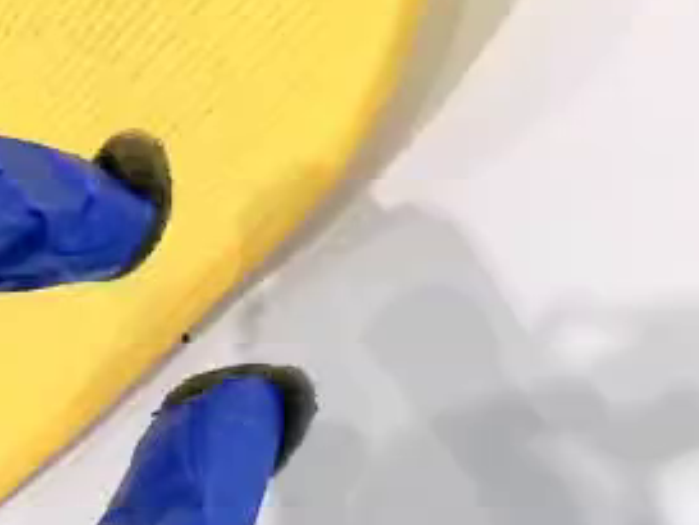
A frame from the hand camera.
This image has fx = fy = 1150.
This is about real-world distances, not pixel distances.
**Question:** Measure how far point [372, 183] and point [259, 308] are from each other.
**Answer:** ~1.2 in.

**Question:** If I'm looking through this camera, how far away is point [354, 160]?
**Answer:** ~7.1 in.

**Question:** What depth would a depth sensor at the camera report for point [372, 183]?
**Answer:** ~7.1 in.

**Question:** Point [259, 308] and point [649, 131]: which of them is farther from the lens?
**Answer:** Point [259, 308].

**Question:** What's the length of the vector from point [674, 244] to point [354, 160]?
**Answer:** ~2.0 in.

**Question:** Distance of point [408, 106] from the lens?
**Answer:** ~6.9 in.

